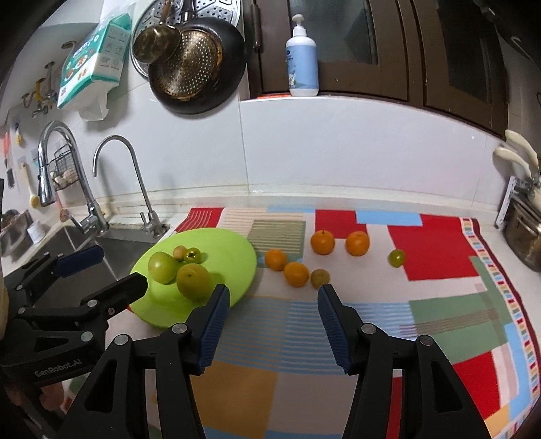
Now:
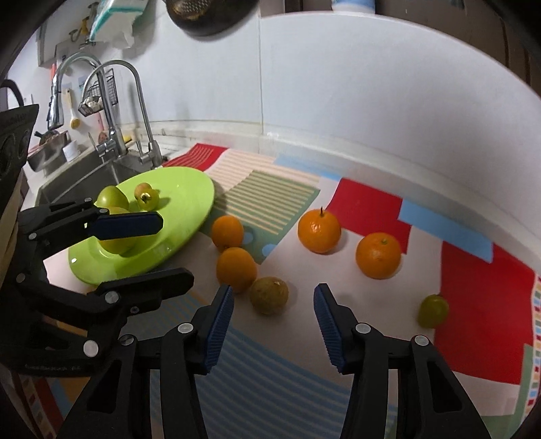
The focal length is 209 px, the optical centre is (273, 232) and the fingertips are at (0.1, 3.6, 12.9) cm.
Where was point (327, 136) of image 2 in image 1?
[299, 185]
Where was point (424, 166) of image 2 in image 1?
[365, 187]
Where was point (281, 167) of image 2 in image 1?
[273, 213]
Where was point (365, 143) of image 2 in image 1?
[325, 184]
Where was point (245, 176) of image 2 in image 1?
[251, 225]
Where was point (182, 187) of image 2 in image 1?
[211, 242]
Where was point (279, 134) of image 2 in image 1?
[263, 190]
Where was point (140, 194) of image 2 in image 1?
[183, 253]
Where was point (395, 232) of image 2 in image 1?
[360, 229]
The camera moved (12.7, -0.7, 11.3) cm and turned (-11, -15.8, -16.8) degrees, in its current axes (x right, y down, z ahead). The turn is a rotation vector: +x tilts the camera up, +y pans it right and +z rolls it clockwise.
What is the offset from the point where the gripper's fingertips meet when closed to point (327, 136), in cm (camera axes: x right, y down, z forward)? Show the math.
Same point in image 1: (299, 185)
Lens distortion: too large to triangulate
Estimated depth: about 26.5 cm
Right of the camera: about 7.6 cm
Down from the camera: about -13.5 cm
From the fingertips = (right, down, depth) - fingertips = (7.6, -13.5, 26.5) - (0.1, 3.6, 12.9) = (7.5, -17.1, 13.6) cm
Between the fingers? no
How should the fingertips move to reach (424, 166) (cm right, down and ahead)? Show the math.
Same point in image 1: (365, 187)
Lens distortion: too large to triangulate
Estimated depth: about 20.8 cm
Right of the camera: about 19.4 cm
Down from the camera: about -8.5 cm
From the fingertips = (right, down, depth) - fingertips = (19.4, -8.5, 20.8) - (0.1, 3.6, 12.9) = (19.3, -12.1, 7.9) cm
Between the fingers? no
